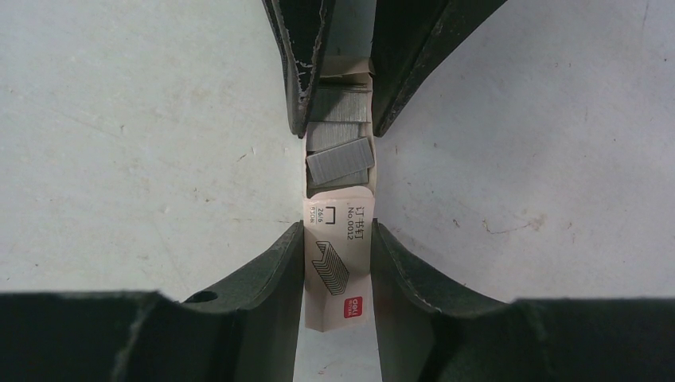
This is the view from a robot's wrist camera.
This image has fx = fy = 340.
Prompt: What's the depth to the surface at (x=45, y=204)?
Response: 0.125 m.

Prompt: What distance separates the surface at (x=513, y=193) from the camera?
Response: 0.180 m.

Prompt: How far away does the surface at (x=385, y=247) sit from the point where this was shot?
Response: 0.110 m.

Prompt: What's the depth to the surface at (x=414, y=27)?
Response: 0.098 m.

Prompt: For this image, is the camera closer to the surface at (x=565, y=263) or not, when compared with the surface at (x=79, y=106)? Write 1 for yes and 0 for no.
Response: 0

